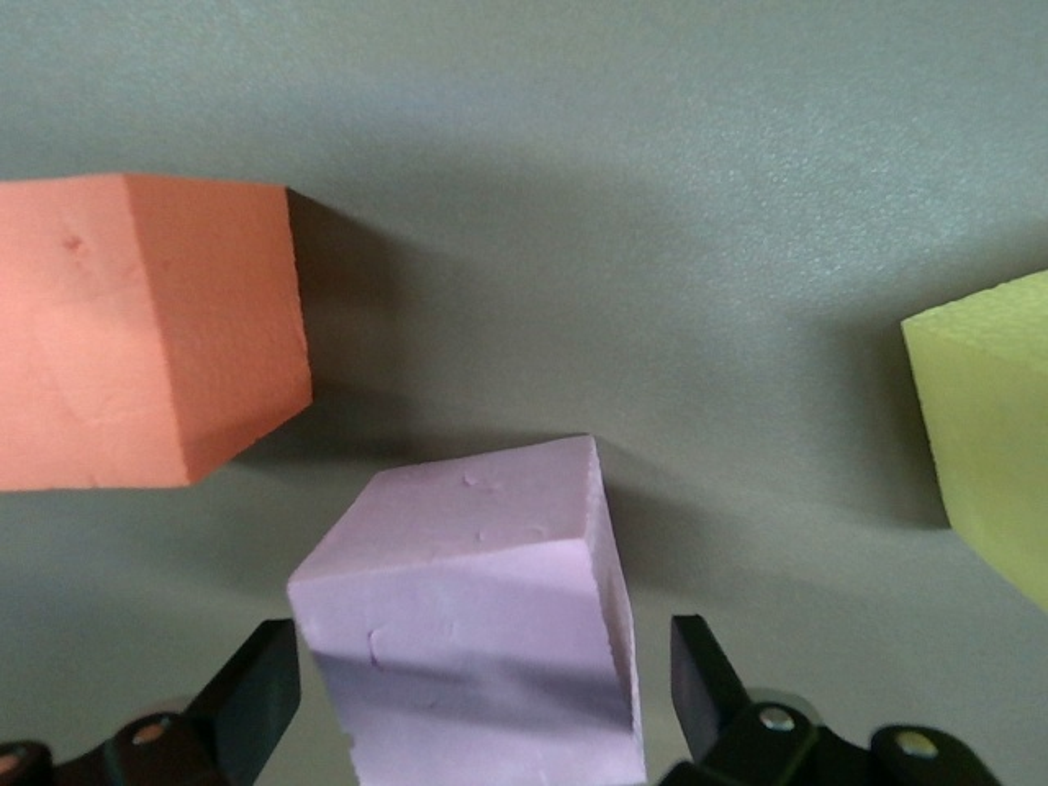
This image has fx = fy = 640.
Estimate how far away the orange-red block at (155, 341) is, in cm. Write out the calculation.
Real size ≈ 5.8 cm
Edge pixels: (155, 176), (155, 485)
Size in pixels = 485 - 176 = 309 px
Distance = focal length * real size / size in pixels = 640 * 5.8 / 309 = 12.0 cm
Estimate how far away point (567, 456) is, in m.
0.160
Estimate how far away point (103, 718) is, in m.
0.219
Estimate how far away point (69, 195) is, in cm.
10.8
